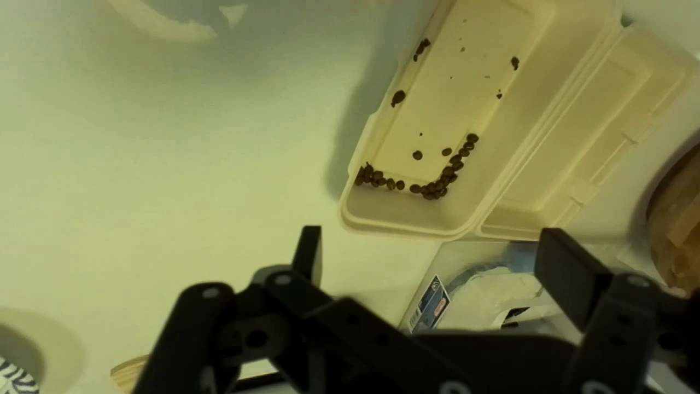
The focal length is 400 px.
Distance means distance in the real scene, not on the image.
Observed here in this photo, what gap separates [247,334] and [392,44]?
0.806 ft

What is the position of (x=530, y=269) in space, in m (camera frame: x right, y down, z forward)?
(0.215, 0.086, 0.484)

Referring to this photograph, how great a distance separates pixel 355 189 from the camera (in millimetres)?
350

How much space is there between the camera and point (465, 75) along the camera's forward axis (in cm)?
32.7

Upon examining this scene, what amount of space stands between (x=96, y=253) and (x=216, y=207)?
95 millimetres

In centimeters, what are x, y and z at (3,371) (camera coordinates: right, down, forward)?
(-26.8, 13.2, 30.8)

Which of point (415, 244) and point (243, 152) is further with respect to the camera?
point (415, 244)

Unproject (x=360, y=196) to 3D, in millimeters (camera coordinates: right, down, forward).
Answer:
(7, -2, 348)

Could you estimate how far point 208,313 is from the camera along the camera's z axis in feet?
0.323

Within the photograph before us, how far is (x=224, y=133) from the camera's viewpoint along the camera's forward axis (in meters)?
0.290

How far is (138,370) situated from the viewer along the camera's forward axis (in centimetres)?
38.9

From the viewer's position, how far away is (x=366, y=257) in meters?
0.419

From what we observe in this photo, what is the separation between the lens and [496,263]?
493mm

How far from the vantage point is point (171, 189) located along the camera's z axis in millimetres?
301

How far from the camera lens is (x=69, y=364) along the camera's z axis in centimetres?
36.2

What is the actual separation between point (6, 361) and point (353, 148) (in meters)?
0.315

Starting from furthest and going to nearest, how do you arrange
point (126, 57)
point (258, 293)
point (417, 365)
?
point (126, 57) → point (258, 293) → point (417, 365)

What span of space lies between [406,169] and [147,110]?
0.212 metres

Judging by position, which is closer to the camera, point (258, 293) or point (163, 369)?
point (163, 369)

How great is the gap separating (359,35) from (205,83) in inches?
4.36

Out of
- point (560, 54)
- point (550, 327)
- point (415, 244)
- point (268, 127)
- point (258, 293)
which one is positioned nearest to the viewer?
point (258, 293)

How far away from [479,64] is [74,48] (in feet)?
0.919
